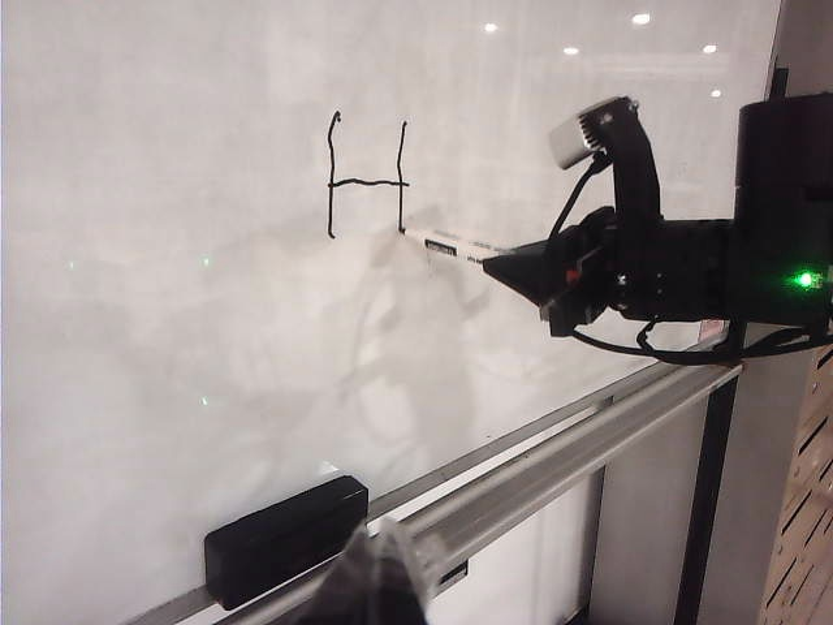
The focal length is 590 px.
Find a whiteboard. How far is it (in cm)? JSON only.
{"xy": [206, 352], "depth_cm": 37.4}
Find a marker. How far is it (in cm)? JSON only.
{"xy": [437, 241], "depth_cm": 48.2}
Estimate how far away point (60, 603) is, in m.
0.349
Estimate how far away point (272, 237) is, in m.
0.387
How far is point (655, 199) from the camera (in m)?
0.335
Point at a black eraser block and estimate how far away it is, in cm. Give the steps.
Location: (279, 541)
Opposite edges: (206, 578), (367, 497)
Size in pixels = √((367 − 206)² + (578 − 497)²) = 180 px
Actual size ≈ 12.8 cm
Distance from the camera = focal length × actual size / size in pixels = 590 × 12.8 / 180 = 42.0 cm
